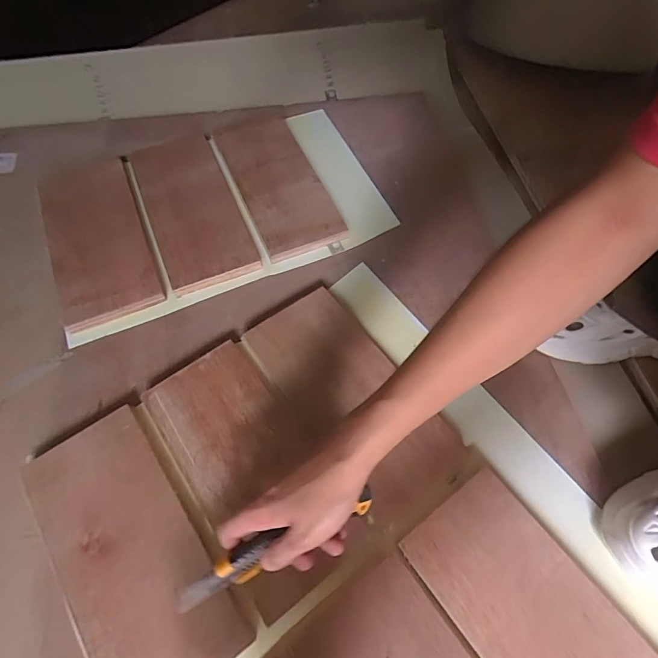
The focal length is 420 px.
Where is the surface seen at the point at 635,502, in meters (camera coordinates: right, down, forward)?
(0.290, 0.164, 0.396)

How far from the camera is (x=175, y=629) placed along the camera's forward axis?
35.8 centimetres

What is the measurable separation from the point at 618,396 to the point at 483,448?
185 mm

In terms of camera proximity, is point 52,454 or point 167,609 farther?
point 52,454

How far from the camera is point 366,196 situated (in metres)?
0.610

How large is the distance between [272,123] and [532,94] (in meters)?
0.455

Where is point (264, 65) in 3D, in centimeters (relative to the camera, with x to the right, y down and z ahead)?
(-12.0, -48.9, 77.4)

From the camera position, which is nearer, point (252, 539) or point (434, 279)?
point (252, 539)

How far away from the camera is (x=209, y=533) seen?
0.390m

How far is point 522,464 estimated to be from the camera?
446 mm

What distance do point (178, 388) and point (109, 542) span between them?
15.6 centimetres

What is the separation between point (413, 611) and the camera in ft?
1.190

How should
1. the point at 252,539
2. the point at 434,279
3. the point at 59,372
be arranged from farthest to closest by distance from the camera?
the point at 434,279, the point at 59,372, the point at 252,539

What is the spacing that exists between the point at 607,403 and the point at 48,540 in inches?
23.90

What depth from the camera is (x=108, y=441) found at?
17.10 inches

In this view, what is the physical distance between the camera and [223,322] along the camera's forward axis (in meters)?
0.526

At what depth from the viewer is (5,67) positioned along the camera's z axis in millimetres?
681

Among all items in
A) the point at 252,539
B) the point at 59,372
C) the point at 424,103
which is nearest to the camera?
the point at 252,539

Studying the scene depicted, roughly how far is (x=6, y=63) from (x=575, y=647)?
1.065m

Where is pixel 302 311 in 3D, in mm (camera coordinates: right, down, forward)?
(-33, -22, 514)

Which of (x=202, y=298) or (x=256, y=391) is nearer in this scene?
(x=256, y=391)

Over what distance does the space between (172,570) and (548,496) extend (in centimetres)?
37.3

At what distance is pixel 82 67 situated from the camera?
2.296ft
